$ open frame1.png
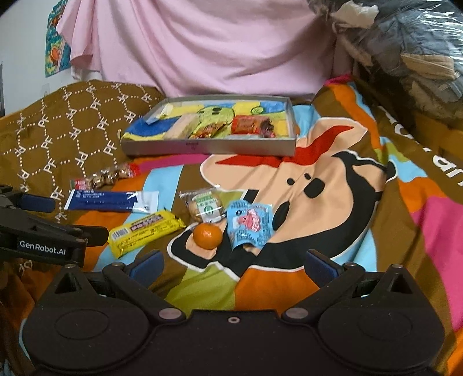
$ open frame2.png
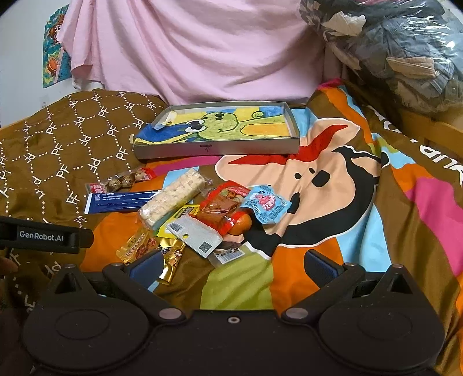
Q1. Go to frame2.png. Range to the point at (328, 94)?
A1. approx. 19.5 inches

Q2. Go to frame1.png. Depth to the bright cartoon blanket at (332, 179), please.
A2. approx. 10.6 inches

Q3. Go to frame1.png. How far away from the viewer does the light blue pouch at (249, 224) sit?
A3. approx. 10.9 inches

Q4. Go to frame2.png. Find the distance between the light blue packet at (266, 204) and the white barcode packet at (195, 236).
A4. approx. 4.6 inches

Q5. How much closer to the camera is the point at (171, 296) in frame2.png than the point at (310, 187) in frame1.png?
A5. 2.9 inches

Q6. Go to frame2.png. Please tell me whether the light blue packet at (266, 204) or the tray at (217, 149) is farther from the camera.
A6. the tray

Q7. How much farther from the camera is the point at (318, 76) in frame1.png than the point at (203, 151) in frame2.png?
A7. 4.3 inches

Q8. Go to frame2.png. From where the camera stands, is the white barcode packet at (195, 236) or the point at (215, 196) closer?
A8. the white barcode packet at (195, 236)

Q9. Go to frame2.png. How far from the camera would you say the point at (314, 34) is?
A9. approx. 21.0 inches

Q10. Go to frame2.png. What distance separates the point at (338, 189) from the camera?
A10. approx. 11.3 inches

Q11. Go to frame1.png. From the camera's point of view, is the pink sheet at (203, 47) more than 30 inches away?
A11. no

